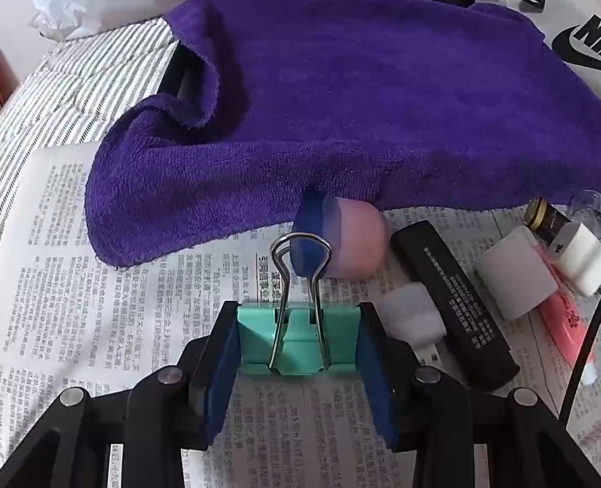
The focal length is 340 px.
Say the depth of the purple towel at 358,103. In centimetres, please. Looks like 19.0 cm.
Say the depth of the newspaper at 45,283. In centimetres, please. Looks like 12.6 cm.
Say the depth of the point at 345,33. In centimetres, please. Looks like 24.1 cm.
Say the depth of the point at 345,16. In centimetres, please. Looks like 24.0 cm.
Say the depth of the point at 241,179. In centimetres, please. Looks like 12.6 cm.
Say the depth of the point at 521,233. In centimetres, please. Looks like 12.0 cm.
